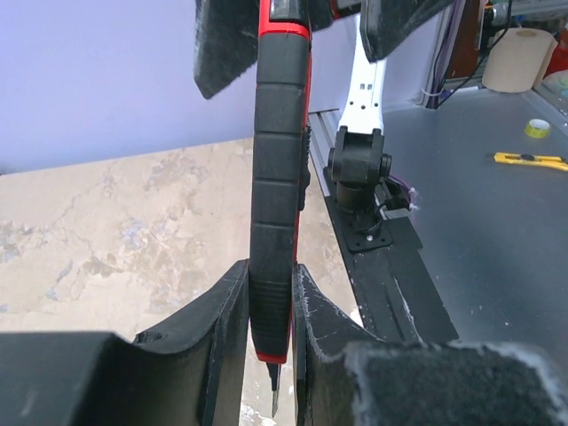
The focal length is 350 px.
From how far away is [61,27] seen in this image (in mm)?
588

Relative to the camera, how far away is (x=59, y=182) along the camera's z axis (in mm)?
702

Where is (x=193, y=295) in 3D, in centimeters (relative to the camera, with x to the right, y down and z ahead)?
(-14.3, 11.7, 51.1)

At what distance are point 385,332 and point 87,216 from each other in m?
0.55

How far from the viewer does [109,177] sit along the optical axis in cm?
70.3

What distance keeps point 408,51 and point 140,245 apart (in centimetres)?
65.0

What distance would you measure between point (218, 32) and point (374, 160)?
0.34 m

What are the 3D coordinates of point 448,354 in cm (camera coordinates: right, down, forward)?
(1.5, 1.3, 3.3)

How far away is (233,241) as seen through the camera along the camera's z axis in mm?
573

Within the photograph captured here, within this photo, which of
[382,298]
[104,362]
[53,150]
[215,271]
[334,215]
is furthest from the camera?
[53,150]

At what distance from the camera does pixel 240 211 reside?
2.019 feet

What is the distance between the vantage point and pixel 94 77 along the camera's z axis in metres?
0.66

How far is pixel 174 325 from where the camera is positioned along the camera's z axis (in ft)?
0.27

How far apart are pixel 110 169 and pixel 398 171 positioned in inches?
22.94

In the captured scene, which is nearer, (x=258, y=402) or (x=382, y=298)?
(x=258, y=402)

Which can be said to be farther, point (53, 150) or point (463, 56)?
point (463, 56)

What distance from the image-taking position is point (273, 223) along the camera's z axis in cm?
12.3

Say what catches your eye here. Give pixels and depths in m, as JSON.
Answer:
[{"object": "knife", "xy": [280, 177], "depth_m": 0.120}]
